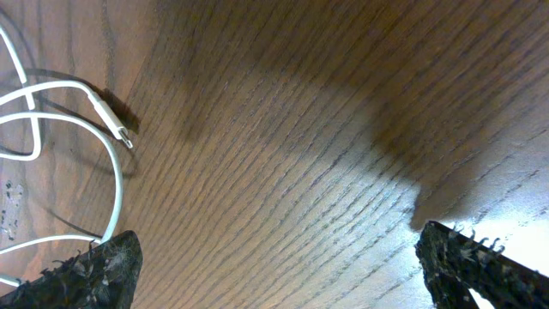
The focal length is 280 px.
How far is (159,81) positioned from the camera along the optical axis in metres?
0.118

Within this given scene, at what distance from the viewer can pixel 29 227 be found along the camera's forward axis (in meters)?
0.210

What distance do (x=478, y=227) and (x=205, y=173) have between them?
0.107 m

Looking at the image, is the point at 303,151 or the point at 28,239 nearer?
the point at 303,151

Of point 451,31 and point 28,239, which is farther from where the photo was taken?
point 28,239

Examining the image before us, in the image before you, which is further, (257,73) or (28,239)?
(28,239)

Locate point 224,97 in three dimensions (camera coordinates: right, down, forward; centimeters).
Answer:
(-1.9, -2.2, 10.9)

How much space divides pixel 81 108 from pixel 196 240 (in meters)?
0.090

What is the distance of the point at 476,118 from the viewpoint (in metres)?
0.082

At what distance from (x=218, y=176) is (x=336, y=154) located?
2.13 inches

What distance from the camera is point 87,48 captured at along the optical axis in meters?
0.124

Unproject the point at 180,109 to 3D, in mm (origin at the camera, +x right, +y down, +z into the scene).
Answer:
(-39, -19, 119)

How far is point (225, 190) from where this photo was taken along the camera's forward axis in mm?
127

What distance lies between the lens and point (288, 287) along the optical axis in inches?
5.36

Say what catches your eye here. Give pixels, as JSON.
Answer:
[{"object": "white cable", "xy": [36, 130]}]

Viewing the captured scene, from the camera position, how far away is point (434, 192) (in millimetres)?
94

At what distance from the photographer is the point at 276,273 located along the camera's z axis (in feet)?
0.443

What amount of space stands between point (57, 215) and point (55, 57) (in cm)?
11.2
